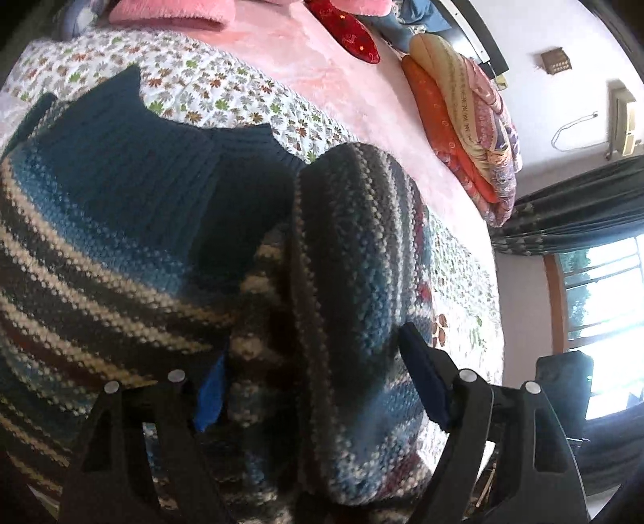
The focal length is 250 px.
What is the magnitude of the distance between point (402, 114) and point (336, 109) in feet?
0.925

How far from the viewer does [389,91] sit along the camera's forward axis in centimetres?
47.7

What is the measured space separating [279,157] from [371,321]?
15.4 cm

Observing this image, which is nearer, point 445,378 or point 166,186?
point 445,378

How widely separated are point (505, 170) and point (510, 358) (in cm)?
212.8

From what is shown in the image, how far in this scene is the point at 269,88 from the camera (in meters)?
0.212

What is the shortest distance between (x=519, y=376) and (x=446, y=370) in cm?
259.8

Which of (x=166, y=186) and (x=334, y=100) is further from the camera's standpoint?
(x=334, y=100)

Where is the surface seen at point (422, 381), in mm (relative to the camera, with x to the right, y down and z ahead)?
(38, 45, 82)

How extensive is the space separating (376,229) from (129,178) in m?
0.133

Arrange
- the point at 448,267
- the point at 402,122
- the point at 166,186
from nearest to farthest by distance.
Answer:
the point at 166,186 → the point at 448,267 → the point at 402,122

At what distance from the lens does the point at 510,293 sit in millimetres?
1939

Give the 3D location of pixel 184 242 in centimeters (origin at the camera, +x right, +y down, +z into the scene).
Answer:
(-7.0, -1.1, 11.0)

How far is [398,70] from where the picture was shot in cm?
62.7

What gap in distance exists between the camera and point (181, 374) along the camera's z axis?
0.071m

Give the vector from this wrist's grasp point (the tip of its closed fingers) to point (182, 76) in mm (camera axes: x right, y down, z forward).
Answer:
(-125, -201, 13)

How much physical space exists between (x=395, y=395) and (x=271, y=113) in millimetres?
246

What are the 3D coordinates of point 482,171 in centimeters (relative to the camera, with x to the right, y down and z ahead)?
(48.4, -28.4, 60.2)

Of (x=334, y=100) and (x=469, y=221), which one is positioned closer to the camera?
(x=334, y=100)

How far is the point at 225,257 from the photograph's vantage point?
124 millimetres

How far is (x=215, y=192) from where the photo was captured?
0.427ft

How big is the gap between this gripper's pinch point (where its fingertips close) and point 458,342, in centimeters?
36.2

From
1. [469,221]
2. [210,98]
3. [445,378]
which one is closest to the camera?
[445,378]

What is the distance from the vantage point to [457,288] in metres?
0.423

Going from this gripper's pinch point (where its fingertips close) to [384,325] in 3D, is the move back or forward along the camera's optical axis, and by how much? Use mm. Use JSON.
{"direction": "back", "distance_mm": 30}

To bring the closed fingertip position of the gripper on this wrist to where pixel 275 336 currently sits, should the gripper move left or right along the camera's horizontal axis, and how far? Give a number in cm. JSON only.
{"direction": "left", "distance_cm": 2.1}

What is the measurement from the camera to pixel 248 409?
0.087 meters
